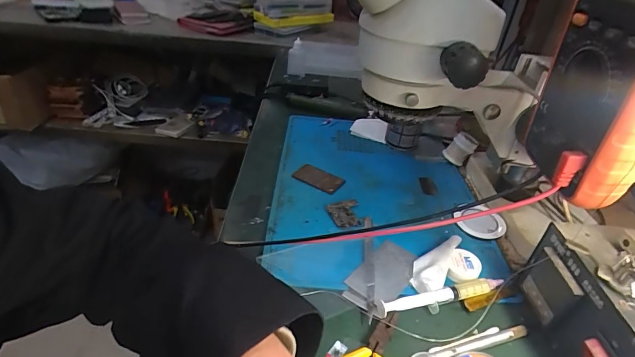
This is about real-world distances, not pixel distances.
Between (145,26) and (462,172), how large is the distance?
79.8 centimetres

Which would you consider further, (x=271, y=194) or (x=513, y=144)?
(x=271, y=194)

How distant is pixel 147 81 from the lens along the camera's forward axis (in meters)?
1.16

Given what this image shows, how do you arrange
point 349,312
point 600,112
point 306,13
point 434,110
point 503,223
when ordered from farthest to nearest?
point 306,13
point 503,223
point 434,110
point 349,312
point 600,112

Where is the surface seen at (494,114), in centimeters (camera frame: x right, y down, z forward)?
(17.5, -6.3, 36.4)

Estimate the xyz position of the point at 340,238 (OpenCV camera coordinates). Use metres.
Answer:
(0.020, 0.053, 0.328)

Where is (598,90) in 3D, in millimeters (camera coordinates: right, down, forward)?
(169, -53, 222)

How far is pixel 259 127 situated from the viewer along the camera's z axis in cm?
58.0

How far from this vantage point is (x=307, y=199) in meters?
0.44

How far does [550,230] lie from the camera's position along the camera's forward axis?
0.31 metres

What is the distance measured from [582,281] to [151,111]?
107.2cm

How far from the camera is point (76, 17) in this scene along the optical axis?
2.869ft

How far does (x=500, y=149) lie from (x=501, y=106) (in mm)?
50

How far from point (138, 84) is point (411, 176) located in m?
0.97

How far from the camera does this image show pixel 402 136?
1.753 feet

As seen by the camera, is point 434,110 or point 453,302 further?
point 434,110

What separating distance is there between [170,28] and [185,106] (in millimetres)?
297

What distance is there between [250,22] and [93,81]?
49.2 centimetres

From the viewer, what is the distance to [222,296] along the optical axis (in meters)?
0.24

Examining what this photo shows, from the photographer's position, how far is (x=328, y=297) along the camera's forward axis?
32.4cm

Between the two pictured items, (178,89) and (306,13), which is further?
(178,89)

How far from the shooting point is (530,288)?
31.5cm

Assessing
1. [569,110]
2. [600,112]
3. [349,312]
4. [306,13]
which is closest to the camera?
[600,112]
